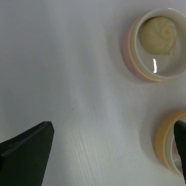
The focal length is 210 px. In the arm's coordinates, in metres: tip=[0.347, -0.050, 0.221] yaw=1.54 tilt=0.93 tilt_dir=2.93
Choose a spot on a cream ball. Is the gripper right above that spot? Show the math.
Cream ball: at (160, 34)
Where the gripper would land: (84, 115)
Offset right in the picture ≈ 0.109 m
Offset up in the picture ≈ 0.123 m
Picture right, in the arm's axes = (cos(yaw), sin(yaw)) = (cos(1.54), sin(1.54)) = (0.031, 1.000)
Picture up, in the arm's axes = (-sin(yaw), cos(yaw)) = (-1.000, 0.031)
Move = offset right × picture right + offset up × picture up = 0.109 × (0.031, 1.000) + 0.123 × (-1.000, 0.031) = (-0.120, 0.113) m
Target = tip + move = (0.347, -0.050) + (-0.120, 0.113) = (0.227, 0.063) m
Distance to move = √((-0.120)² + 0.113²) = 0.165 m
Lined up (within 0.02 m)? 0.165 ≥ 0.02, so no
